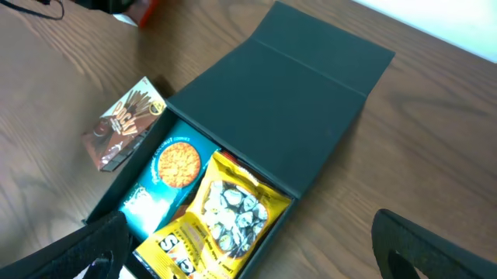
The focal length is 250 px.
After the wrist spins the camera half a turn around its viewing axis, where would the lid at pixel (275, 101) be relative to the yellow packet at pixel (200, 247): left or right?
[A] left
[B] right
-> [A]
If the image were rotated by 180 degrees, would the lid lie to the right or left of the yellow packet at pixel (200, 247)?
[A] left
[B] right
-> [A]
